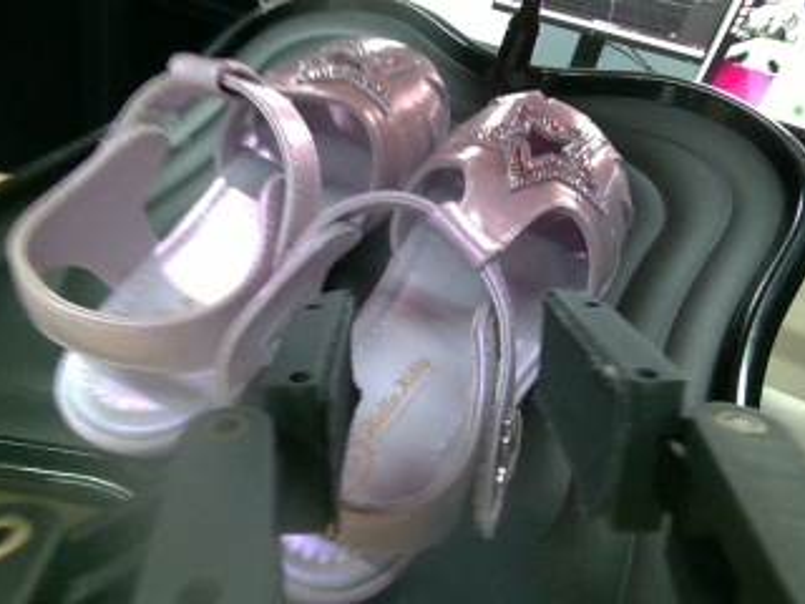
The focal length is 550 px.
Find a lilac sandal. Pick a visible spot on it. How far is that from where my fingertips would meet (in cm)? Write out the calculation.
Where the fingertips would meet: at (442, 333), depth ≈ 11.2 cm
Lilac sandal: at (350, 106), depth ≈ 18.2 cm
Ahead = object depth - fingertip depth = 18.2 - 11.2 = 7.0 cm
Right of the fingertips ≈ -2.5 cm
Down from the fingertips ≈ -7.1 cm
Straight-line distance = √(ahead² + right² + down²) = √(7.0² + (-2.5)² + (-7.1)²) = 10.3 cm
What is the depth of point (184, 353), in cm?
11.9
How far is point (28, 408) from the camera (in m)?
0.155
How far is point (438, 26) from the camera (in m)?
0.275
